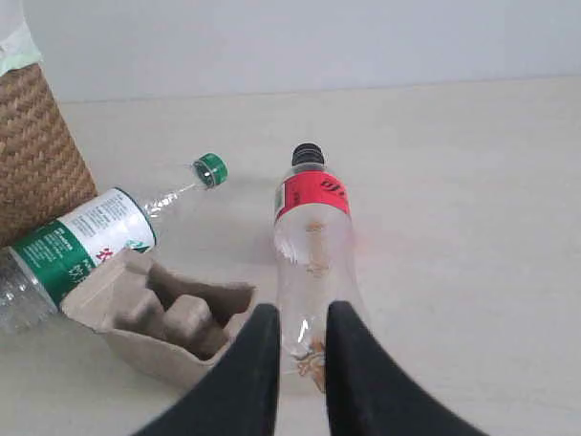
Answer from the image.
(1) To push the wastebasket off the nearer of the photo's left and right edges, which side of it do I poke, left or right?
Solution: right
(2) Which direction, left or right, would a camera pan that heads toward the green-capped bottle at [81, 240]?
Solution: left
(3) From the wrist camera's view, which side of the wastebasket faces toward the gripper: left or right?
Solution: right
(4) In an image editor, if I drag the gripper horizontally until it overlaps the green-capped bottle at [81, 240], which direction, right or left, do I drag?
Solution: left
